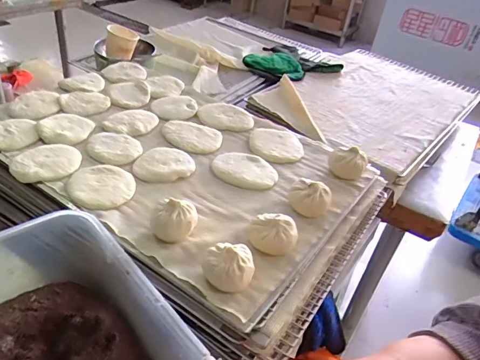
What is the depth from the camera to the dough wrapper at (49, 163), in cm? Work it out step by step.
Opposite edges: (9, 167), (82, 159)
Actual size across the view ≈ 11.0 cm
Size in pixels = sqrt((82 - 9)^2 + (167 - 159)^2) = 73 px
Focal length ≈ 410 px
Distance from the camera = focal length * actual size / size in pixels = 410 * 11.0 / 73 = 61.8 cm
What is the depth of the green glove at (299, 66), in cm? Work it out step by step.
Opposite edges: (245, 66), (342, 64)
Actual size across the view ≈ 27.2 cm
Size in pixels = sqrt((342 - 245)^2 + (66 - 64)^2) = 97 px
Distance from the camera = focal length * actual size / size in pixels = 410 * 27.2 / 97 = 115.0 cm
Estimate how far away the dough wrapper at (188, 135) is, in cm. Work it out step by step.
Opposite edges: (161, 128), (221, 145)
Actual size across the view ≈ 10.8 cm
Size in pixels = sqrt((221 - 161)^2 + (145 - 128)^2) = 62 px
Distance from the camera = focal length * actual size / size in pixels = 410 * 10.8 / 62 = 71.4 cm
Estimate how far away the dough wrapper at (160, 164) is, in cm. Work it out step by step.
Opposite edges: (132, 166), (196, 166)
Actual size across the view ≈ 10.1 cm
Size in pixels = 196 - 132 = 64 px
Distance from the camera = focal length * actual size / size in pixels = 410 * 10.1 / 64 = 64.7 cm
